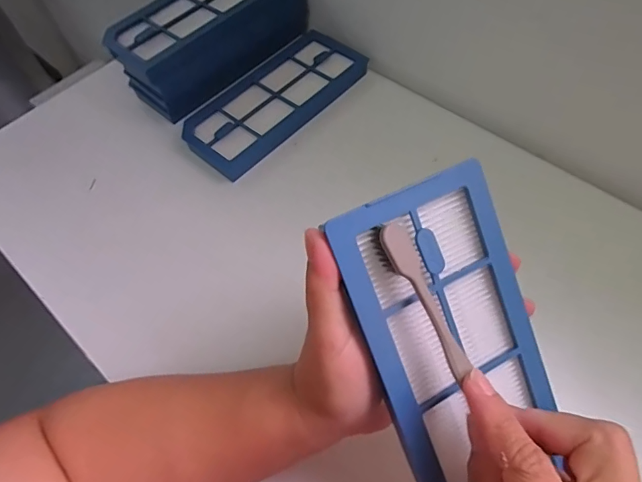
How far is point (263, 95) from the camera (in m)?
0.448
